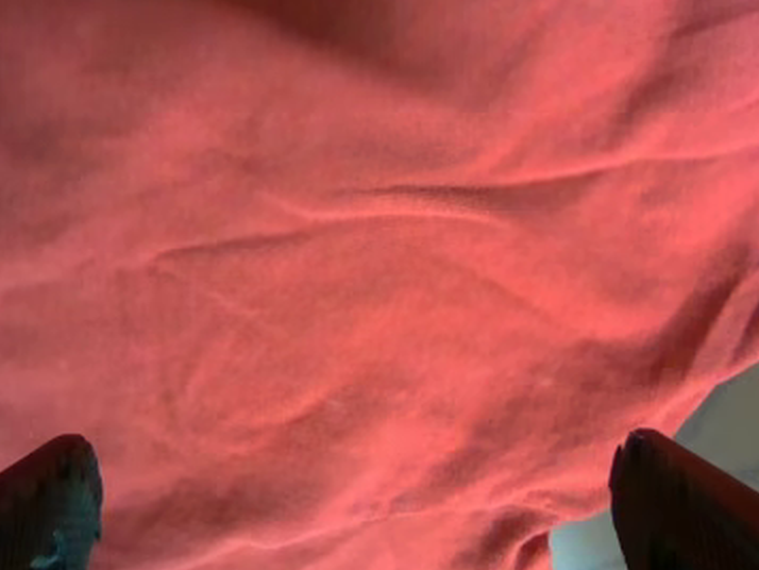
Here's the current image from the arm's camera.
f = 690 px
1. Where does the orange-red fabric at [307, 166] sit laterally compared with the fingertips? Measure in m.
0.011 left
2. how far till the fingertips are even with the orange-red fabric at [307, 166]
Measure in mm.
73
